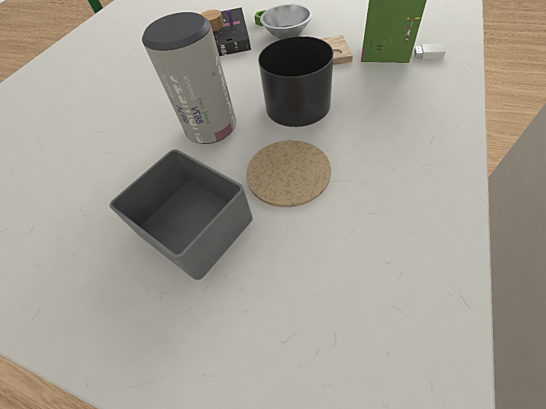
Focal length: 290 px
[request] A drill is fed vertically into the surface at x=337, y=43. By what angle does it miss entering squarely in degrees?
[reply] 0
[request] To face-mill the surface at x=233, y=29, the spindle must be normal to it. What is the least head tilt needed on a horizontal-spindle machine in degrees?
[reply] 90
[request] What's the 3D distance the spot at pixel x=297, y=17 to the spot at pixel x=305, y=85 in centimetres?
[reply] 26
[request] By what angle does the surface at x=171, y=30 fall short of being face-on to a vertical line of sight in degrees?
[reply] 0
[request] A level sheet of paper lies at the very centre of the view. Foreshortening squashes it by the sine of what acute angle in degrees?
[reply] 55
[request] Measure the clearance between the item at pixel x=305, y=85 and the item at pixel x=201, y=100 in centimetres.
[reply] 4
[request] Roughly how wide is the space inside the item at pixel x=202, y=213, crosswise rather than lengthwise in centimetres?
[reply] 8
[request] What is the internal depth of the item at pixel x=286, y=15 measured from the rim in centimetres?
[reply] 2
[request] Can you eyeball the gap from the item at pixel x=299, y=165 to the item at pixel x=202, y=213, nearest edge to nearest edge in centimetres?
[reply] 2
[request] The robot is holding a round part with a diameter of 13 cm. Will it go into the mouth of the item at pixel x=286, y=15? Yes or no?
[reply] no
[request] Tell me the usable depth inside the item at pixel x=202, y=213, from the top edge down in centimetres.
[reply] 5
